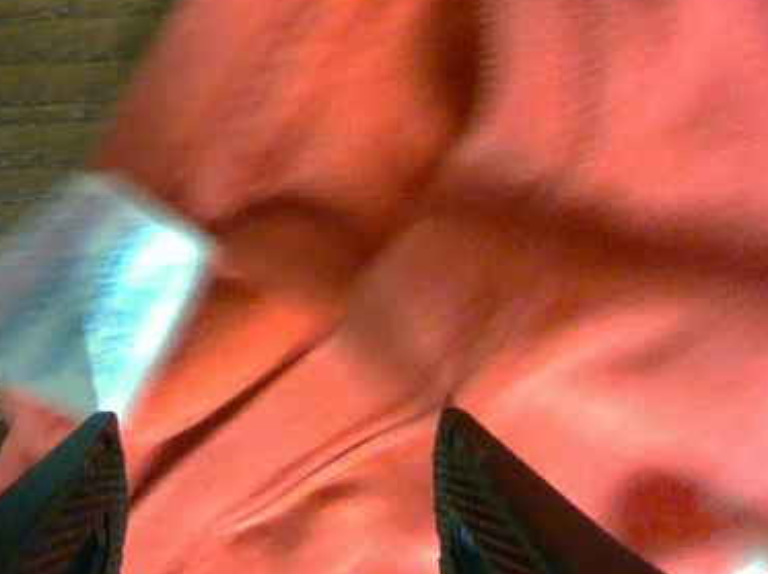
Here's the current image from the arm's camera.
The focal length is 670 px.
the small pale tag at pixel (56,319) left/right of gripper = Left.
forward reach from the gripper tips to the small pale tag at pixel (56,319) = 3.3 centimetres.
